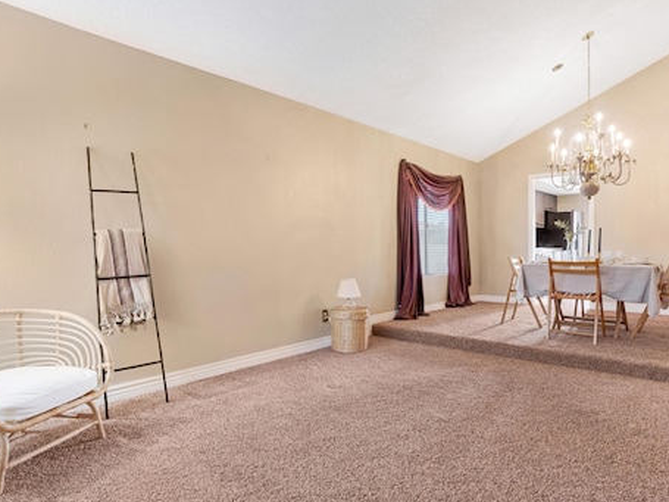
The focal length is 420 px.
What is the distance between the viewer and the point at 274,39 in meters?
3.38

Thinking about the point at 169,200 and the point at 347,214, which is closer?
the point at 169,200

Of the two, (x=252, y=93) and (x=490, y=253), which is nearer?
(x=252, y=93)

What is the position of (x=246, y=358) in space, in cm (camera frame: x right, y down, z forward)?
(-79, 97, 385)

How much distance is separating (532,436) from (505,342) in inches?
73.1

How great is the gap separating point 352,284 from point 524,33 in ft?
9.79

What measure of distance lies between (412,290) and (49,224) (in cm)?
401

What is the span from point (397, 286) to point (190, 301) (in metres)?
2.88

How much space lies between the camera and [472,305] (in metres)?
6.54

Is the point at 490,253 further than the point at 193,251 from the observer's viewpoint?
Yes

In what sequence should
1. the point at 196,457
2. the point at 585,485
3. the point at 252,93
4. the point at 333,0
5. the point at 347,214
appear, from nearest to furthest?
the point at 585,485 → the point at 196,457 → the point at 333,0 → the point at 252,93 → the point at 347,214

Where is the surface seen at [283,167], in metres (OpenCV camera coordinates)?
(-0.50, -0.83, 4.19)

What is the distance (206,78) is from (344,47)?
3.96 feet

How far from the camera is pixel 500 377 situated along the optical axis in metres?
3.40

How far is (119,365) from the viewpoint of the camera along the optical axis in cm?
314

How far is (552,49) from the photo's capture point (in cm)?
455

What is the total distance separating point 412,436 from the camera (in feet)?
7.85

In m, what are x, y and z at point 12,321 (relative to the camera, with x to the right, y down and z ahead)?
(-1.99, 0.44, 2.67)

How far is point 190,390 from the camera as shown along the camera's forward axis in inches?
129

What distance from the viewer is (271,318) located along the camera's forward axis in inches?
160

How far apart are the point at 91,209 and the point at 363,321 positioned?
2617 millimetres

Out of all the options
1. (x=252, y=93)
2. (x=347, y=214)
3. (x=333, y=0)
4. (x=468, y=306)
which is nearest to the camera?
(x=333, y=0)

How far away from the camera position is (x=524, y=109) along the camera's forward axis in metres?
5.86
